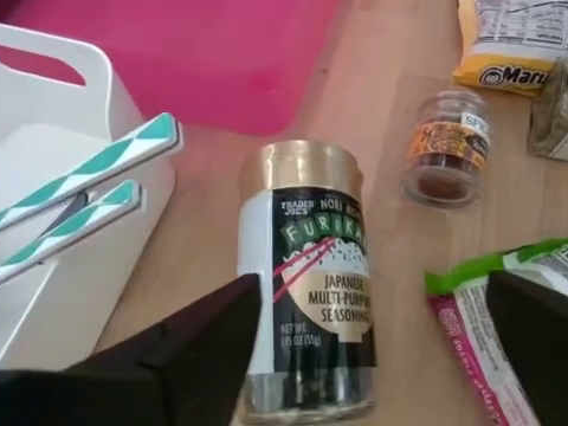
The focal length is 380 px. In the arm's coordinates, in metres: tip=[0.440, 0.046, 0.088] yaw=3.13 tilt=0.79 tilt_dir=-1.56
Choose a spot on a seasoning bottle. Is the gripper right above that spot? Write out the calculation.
Seasoning bottle: pixel (302, 238)
Spot straight below the gripper: (365, 313)
Gap right in the image ≈ -0.024 m
Gap up in the image ≈ 0.027 m
Image right, in the arm's axes = (cos(yaw), sin(yaw)) = (cos(3.13), sin(3.13)) = (-1.000, 0.012)
Image up, in the arm's axes = (-sin(yaw), cos(yaw)) = (-0.012, -1.000)
Move = gap right · image right + gap up · image up = -0.024 · (-1.000, 0.012) + 0.027 · (-0.012, -1.000) = (0.024, -0.027) m
New position = tip + move = (0.440, 0.046) + (0.024, -0.027) = (0.464, 0.019) m
Length of the move = √(0.024² + (-0.027)²) = 0.036 m
Lined up (within 0.02 m)? 0.036 ≥ 0.02, so no
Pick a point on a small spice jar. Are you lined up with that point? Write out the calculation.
Small spice jar: pixel (449, 147)
Spot straight below the gripper: (365, 313)
Gap right in the image ≈ 0.042 m
Gap up in the image ≈ 0.078 m
Image right, in the arm's axes = (cos(yaw), sin(yaw)) = (cos(3.13), sin(3.13)) = (-1.000, 0.012)
Image up, in the arm's axes = (-sin(yaw), cos(yaw)) = (-0.012, -1.000)
Move = gap right · image right + gap up · image up = 0.042 · (-1.000, 0.012) + 0.078 · (-0.012, -1.000) = (-0.043, -0.077) m
New position = tip + move = (0.440, 0.046) + (-0.043, -0.077) = (0.397, -0.031) m
Length of the move = √((-0.043)² + (-0.077)²) = 0.088 m
Lined up (within 0.02 m)? 0.088 ≥ 0.02, so no
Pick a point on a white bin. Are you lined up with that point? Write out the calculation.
White bin: pixel (37, 122)
Spot straight below the gripper: (365, 313)
Gap right in the image ≈ -0.206 m
Gap up in the image ≈ 0.130 m
Image right, in the arm's axes = (cos(yaw), sin(yaw)) = (cos(3.13), sin(3.13)) = (-1.000, 0.012)
Image up, in the arm's axes = (-sin(yaw), cos(yaw)) = (-0.012, -1.000)
Move = gap right · image right + gap up · image up = -0.206 · (-1.000, 0.012) + 0.130 · (-0.012, -1.000) = (0.204, -0.132) m
New position = tip + move = (0.440, 0.046) + (0.204, -0.132) = (0.644, -0.086) m
Length of the move = √(0.204² + (-0.132)²) = 0.243 m
Lined up (within 0.02 m)? 0.243 ≥ 0.02, so no
